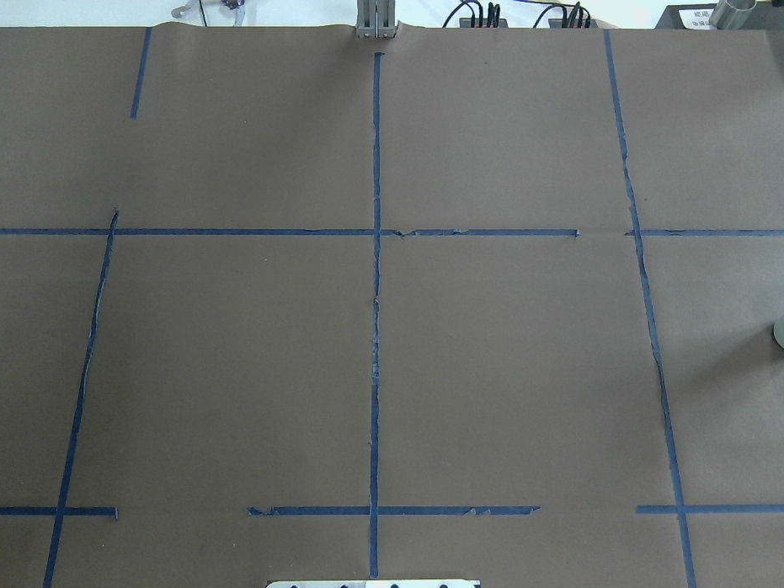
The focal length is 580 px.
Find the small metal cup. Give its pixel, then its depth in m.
(728, 14), 1.073 m
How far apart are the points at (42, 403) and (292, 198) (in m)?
0.459
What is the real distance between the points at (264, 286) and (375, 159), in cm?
27.4
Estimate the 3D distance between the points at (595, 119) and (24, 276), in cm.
93.1
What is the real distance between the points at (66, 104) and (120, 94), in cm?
9.0
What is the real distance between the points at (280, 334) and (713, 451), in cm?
61.9
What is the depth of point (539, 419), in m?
0.800
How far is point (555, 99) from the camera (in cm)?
98.8
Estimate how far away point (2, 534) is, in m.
0.738
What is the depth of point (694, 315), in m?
0.856
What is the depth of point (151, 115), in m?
0.964
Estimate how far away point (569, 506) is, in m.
0.762
